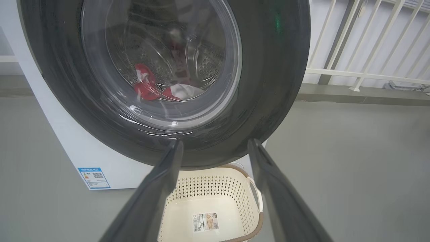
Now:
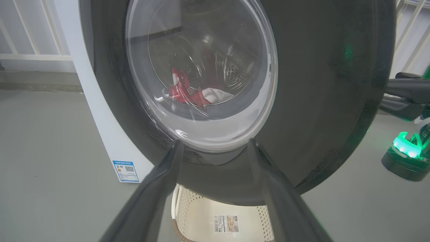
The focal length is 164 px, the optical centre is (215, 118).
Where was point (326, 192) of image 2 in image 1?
[302, 180]
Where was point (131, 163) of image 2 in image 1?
[99, 169]
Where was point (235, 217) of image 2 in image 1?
[214, 214]
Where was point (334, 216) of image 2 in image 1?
[310, 202]
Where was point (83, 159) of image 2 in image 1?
[47, 168]
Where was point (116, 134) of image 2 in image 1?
[78, 139]
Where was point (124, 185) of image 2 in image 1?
[94, 193]
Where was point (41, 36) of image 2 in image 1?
out of view
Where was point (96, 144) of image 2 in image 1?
[62, 151]
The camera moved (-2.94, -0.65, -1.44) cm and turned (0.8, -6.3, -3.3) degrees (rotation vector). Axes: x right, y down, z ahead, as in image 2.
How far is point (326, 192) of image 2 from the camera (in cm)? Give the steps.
In image 1: (302, 180)
Lens distortion: small
Corrected for the turn = (302, 180) rotated by (-0.8, 6.3, 3.3) degrees = (323, 193)
Shift in x = 323 - 326 = -3 px, too small to triangulate
Depth ≈ 63.3 cm
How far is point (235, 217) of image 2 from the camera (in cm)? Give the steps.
In image 1: (214, 214)
Lens distortion: small
Corrected for the turn = (214, 214) rotated by (-0.8, 6.3, 3.3) degrees = (226, 218)
Shift in x = 226 - 235 = -9 px, too small to triangulate
Depth ≈ 53.9 cm
